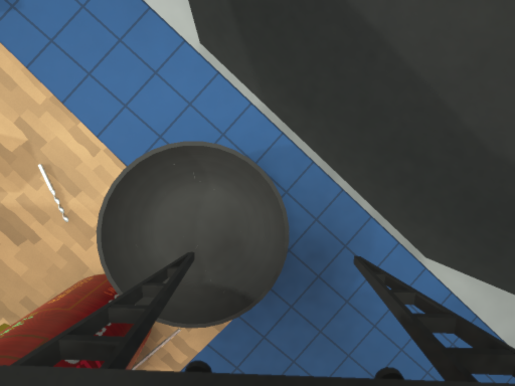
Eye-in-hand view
What depth does the camera see point (0, 65) at, in inches? Return JSON.
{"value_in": 7.4}
How far do the arm's fingertips sit from the bowl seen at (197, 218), in inches? Return JSON.
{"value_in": 3.6}
what depth is the driver bit seen at (156, 349) at
Measure in inches. Return JSON.
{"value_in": 8.2}
Point (0, 28): left or right of the hand? Return JSON.
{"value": "left"}
How much left-right adjustment before the fingers are lined up with the drill bit seen at (52, 191), in inches? Return JSON. Positive means right.
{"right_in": -6.7}
